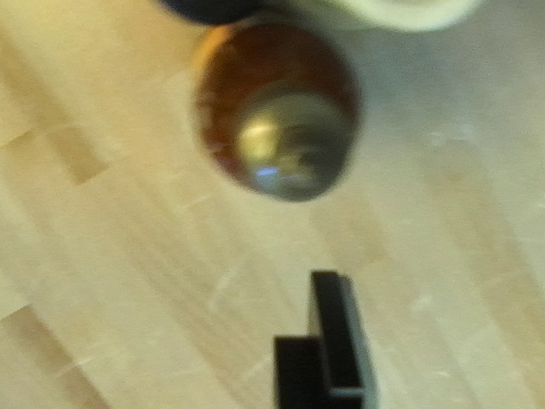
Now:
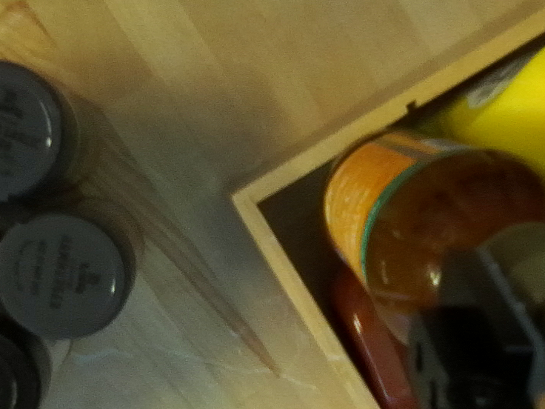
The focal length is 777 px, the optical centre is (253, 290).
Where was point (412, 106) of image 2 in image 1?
out of view
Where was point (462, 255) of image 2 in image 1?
moved
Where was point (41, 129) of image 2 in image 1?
out of view
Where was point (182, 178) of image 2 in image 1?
out of view
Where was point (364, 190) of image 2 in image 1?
out of view
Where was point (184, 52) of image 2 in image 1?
out of view
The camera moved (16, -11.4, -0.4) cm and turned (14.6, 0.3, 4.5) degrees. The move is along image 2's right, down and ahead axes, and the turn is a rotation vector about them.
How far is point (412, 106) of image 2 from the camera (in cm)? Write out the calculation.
Match in image 1: out of view, so can't triangulate
Depth by eye ≈ 28.5 cm
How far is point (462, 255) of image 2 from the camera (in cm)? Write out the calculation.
Match in image 1: it moved, so can't triangulate
Depth by eye ≈ 16.5 cm
